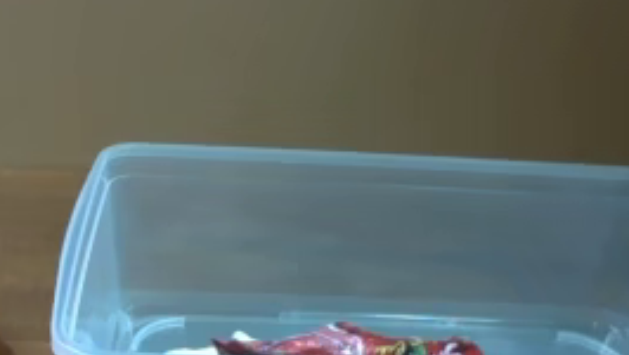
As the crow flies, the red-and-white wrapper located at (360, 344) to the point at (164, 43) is 30.9 cm.
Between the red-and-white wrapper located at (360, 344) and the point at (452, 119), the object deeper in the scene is the point at (452, 119).
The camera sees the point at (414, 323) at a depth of 45.6 cm.
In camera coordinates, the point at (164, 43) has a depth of 57.5 cm.
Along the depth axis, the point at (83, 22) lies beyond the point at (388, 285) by 9.5 cm.
